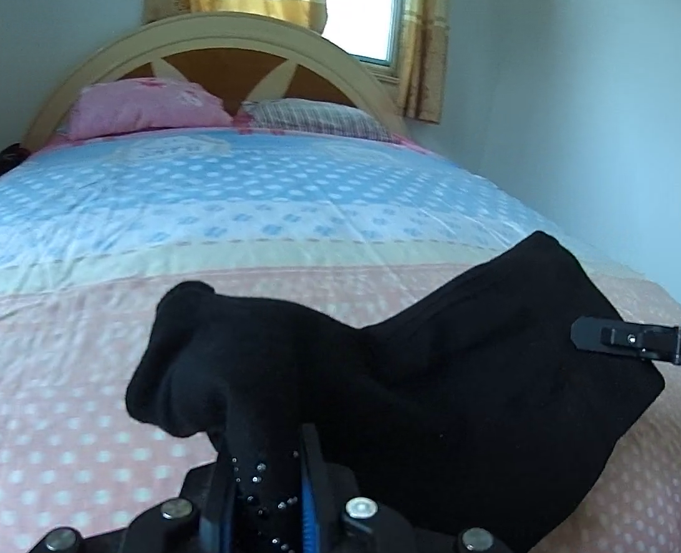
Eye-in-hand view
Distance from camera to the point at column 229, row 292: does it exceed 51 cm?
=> no
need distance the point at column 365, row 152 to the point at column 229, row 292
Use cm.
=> approx 96.4 cm
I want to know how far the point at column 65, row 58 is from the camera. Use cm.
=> Estimated at 121.4 cm.
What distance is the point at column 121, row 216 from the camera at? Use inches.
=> The point at column 121, row 216 sits about 19.4 in away.
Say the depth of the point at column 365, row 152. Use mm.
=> Roughly 1205 mm from the viewpoint.
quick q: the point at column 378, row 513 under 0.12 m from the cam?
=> yes
